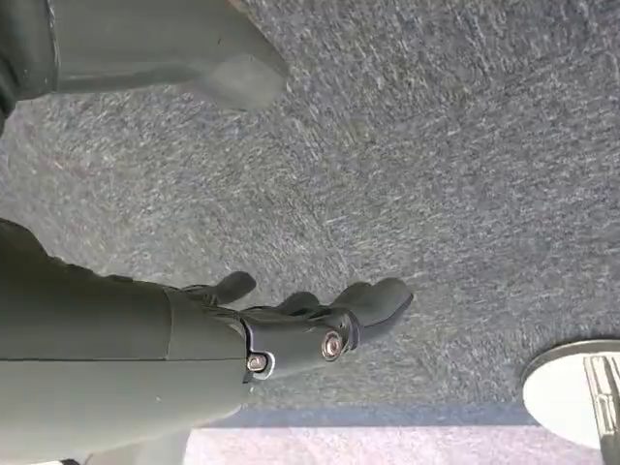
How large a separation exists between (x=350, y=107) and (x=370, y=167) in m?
0.11

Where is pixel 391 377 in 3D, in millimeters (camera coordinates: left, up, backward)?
(-205, -364, -1056)

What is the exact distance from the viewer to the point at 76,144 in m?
0.92

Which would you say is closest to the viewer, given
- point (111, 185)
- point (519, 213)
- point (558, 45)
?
point (558, 45)

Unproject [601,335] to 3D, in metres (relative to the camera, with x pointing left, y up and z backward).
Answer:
(-0.541, -0.192, -0.791)

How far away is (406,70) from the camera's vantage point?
24.28 inches

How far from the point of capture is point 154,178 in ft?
2.96

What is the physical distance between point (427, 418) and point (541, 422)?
0.28m

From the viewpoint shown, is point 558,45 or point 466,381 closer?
point 558,45

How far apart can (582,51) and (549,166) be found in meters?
0.16

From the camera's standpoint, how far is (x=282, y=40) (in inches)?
25.35

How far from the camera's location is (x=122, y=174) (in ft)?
3.03

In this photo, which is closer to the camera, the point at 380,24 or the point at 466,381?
the point at 380,24

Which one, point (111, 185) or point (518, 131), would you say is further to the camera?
point (111, 185)

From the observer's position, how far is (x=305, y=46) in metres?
0.64

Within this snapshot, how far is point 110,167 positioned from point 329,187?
0.51 m

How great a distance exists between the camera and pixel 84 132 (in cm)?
88.3

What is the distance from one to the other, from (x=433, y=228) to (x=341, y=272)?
0.740 ft

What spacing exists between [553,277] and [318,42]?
566 millimetres

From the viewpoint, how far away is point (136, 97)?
2.595 feet

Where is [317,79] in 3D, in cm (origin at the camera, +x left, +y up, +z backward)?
(-1.1, 24.2, -66.5)

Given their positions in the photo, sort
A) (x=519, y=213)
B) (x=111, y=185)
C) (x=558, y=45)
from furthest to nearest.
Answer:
(x=111, y=185) → (x=519, y=213) → (x=558, y=45)

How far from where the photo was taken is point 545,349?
0.85m
